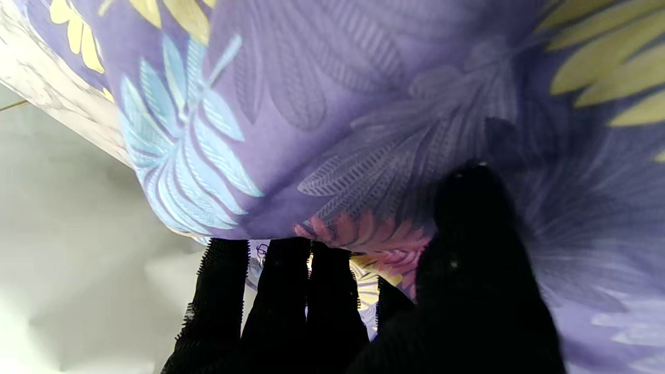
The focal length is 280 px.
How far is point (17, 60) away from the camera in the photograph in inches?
10.85

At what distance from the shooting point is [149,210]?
613 mm

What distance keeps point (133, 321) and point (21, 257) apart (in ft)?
0.872

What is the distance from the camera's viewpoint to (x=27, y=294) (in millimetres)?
438

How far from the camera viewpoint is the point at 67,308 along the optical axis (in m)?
0.493

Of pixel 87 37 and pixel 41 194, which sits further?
pixel 41 194

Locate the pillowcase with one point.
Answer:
(338, 103)

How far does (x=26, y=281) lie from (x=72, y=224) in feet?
0.338

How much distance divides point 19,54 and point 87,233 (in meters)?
0.350

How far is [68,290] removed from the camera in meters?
0.492

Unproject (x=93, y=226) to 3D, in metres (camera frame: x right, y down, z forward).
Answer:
(-0.428, 0.068, 0.517)

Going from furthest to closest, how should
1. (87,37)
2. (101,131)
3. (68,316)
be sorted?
(68,316) → (101,131) → (87,37)

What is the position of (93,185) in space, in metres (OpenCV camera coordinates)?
(-0.424, -0.007, 0.513)

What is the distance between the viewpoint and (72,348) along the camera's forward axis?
1.669 ft

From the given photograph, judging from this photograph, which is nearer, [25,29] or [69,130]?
[25,29]

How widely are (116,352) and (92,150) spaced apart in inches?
16.41

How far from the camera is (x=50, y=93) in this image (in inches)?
12.50

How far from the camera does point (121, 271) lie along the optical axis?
1.916 ft
